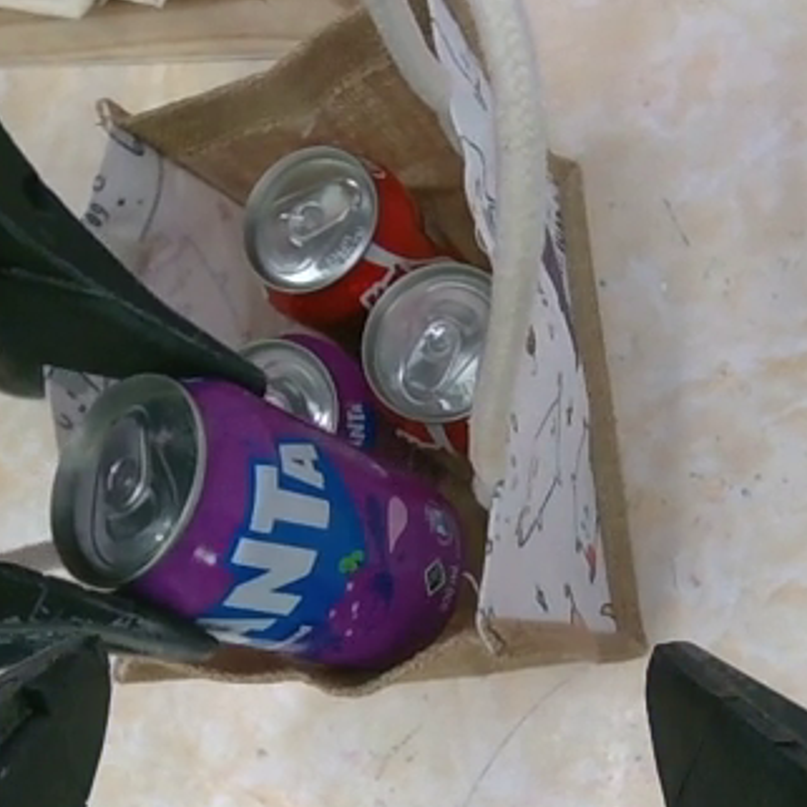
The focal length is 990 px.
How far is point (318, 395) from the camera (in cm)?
33.9
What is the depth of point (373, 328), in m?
0.332
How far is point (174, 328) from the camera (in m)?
0.239
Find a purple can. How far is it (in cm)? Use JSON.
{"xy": [199, 499], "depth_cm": 22.3}
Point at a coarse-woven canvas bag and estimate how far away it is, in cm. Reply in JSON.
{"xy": [551, 597], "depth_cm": 30.8}
